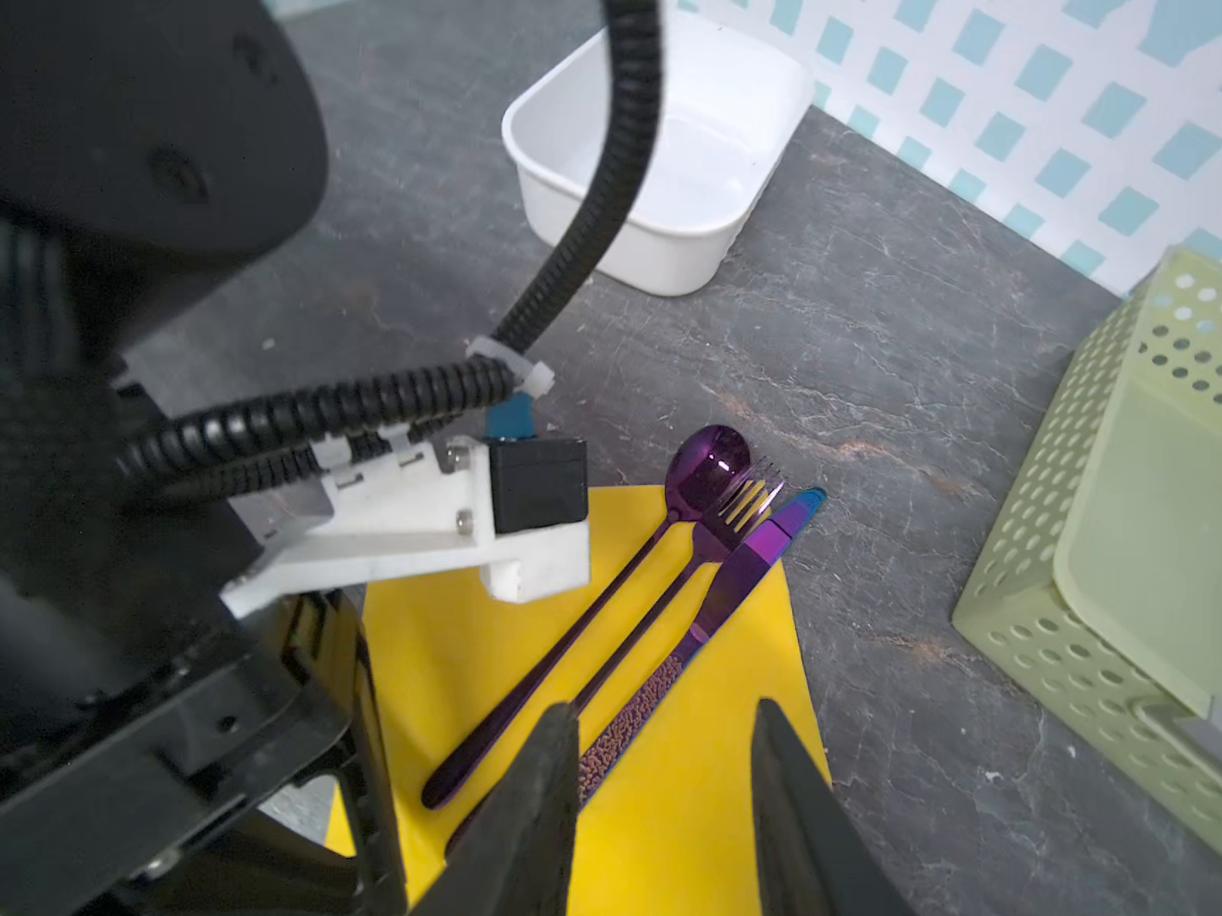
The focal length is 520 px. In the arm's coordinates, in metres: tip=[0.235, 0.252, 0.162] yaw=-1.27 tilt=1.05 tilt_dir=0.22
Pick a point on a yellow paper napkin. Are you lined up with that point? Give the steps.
Yellow paper napkin: at (699, 801)
Spot straight below the gripper: (613, 775)
Gap right in the picture ≈ 0.037 m
Gap up in the picture ≈ -0.009 m
Picture right, in the arm's axes = (cos(yaw), sin(yaw)) = (cos(-1.27), sin(-1.27)) = (0.296, -0.955)
Picture up, in the arm's axes = (-sin(yaw), cos(yaw)) = (0.955, 0.296)
Move = gap right · picture right + gap up · picture up = 0.037 · (0.296, -0.955) + (-0.009) · (0.955, 0.296) = (0.002, -0.038) m
Goal = tip + move = (0.235, 0.252) + (0.002, -0.038) = (0.237, 0.214) m
Distance to move = √(0.002² + (-0.038)²) = 0.038 m
Lined up (within 0.02 m)? 0.038 ≥ 0.02, so no
